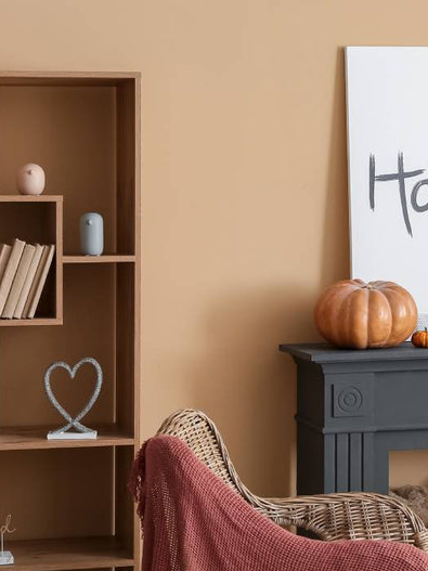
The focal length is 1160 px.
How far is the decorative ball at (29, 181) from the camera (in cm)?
327.7
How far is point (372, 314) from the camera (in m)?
3.381
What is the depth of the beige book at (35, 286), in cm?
327.3
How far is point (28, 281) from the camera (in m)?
3.260
